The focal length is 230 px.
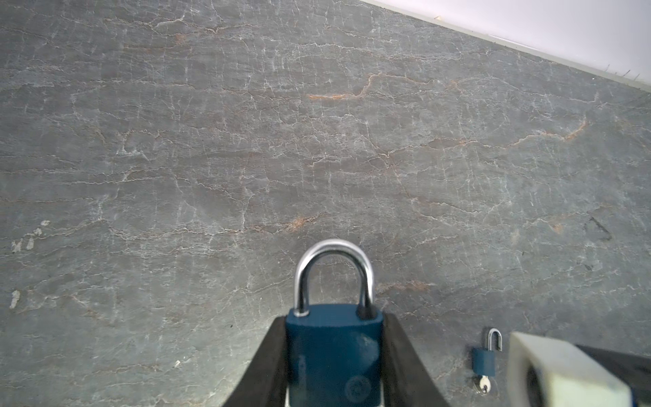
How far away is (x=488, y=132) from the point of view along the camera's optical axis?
359 mm

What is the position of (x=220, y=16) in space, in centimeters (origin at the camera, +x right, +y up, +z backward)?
(-15.7, 24.8, -32.8)

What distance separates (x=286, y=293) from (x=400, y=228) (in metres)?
0.16

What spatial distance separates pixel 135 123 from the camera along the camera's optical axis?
0.27m

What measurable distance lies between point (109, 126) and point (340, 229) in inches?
11.61

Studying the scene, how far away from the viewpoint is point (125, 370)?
217mm

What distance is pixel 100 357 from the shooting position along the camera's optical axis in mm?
217

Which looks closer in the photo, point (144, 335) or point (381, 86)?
point (144, 335)

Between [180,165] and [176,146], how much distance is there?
0.077 feet

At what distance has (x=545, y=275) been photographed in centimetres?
31.6

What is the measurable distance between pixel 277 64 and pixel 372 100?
0.471ft

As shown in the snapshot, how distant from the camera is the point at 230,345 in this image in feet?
0.77

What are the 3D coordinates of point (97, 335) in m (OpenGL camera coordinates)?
(-0.224, -0.121, -0.220)

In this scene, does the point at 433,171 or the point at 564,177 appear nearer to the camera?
the point at 433,171

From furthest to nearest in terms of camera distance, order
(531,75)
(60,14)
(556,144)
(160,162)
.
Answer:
1. (531,75)
2. (556,144)
3. (60,14)
4. (160,162)

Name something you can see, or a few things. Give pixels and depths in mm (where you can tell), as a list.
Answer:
- padlock (335,352): 80 mm
- steel shackle (334,271)
- table (317,141): 306 mm

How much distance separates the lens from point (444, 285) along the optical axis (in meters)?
0.29

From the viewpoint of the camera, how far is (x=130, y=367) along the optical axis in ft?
0.72
